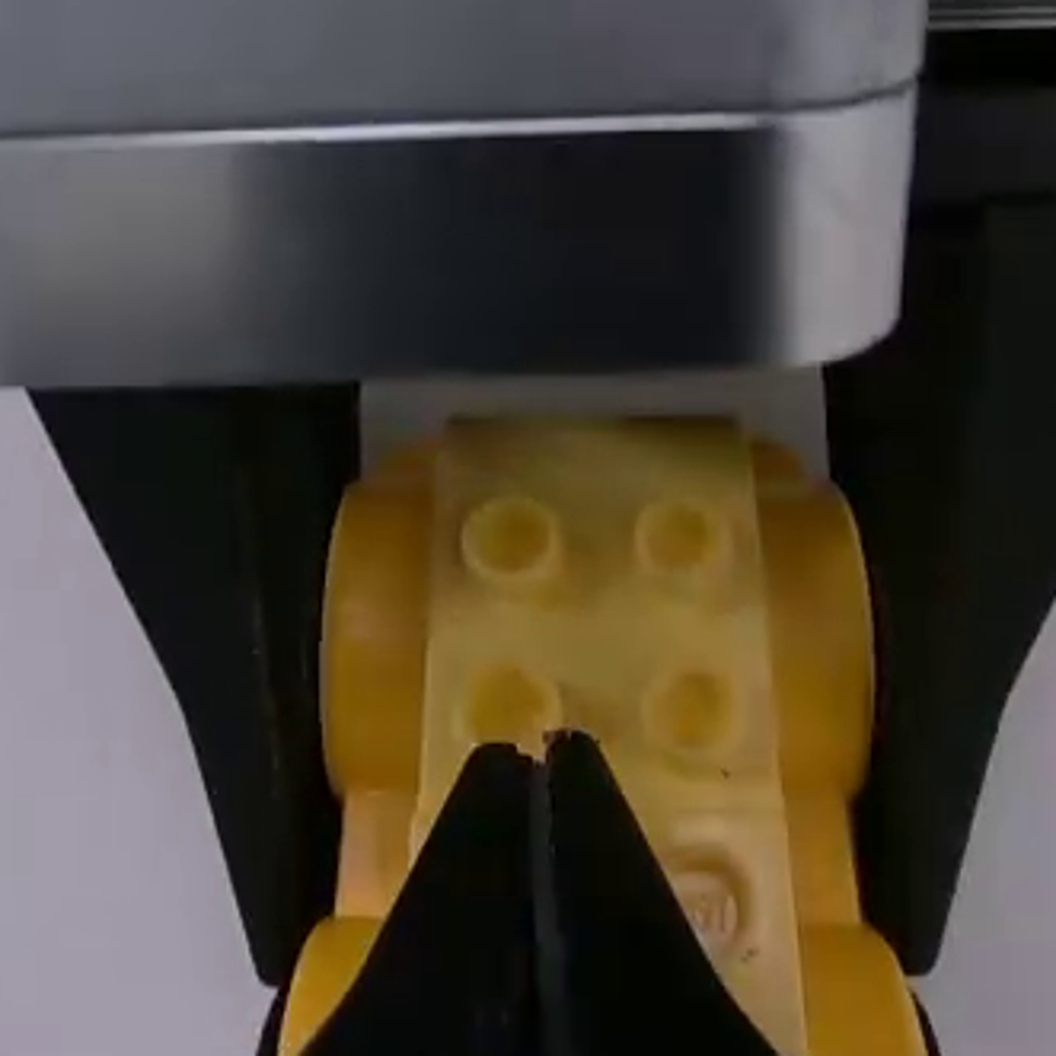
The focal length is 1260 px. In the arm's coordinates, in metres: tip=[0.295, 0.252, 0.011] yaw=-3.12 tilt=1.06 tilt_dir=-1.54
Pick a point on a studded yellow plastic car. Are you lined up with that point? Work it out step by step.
Studded yellow plastic car: pixel (594, 639)
Where the gripper would land if it went straight down: (541, 934)
Offset right in the image ≈ 0.005 m
Offset up in the image ≈ 0.014 m
Image right, in the arm's axes = (cos(yaw), sin(yaw)) = (cos(-3.12), sin(-3.12)) = (-1.000, -0.022)
Image up, in the arm's axes = (-sin(yaw), cos(yaw)) = (0.022, -1.000)
Move = offset right * image right + offset up * image up = 0.005 * (-1.000, -0.022) + 0.014 * (0.022, -1.000) = (-0.005, -0.014) m
New position = tip + move = (0.295, 0.252) + (-0.005, -0.014) = (0.290, 0.238) m
Distance to move = sqrt((-0.005)^2 + (-0.014)^2) = 0.015 m
Lined up (within 0.02 m)? 0.015 < 0.02, so yes
